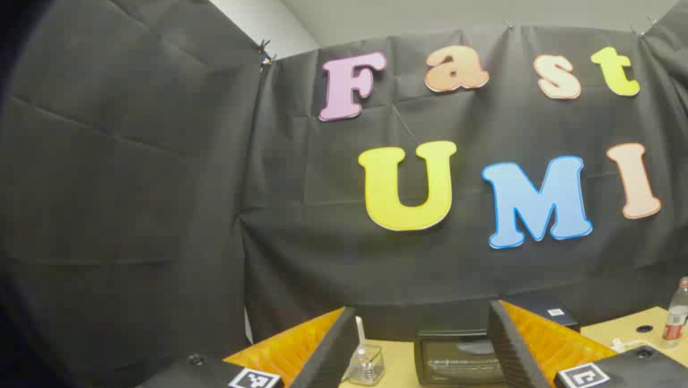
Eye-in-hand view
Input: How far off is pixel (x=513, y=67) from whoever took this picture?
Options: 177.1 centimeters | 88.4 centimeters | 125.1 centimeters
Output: 88.4 centimeters
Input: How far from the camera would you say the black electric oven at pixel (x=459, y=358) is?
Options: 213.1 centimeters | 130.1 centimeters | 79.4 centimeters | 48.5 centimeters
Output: 48.5 centimeters
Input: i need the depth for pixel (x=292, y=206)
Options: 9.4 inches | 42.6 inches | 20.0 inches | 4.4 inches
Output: 42.6 inches
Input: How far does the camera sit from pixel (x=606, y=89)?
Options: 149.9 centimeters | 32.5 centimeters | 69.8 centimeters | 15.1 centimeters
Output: 69.8 centimeters
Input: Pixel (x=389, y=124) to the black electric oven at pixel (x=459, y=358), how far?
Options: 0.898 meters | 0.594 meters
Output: 0.898 meters
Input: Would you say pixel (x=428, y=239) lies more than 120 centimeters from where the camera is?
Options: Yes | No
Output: No
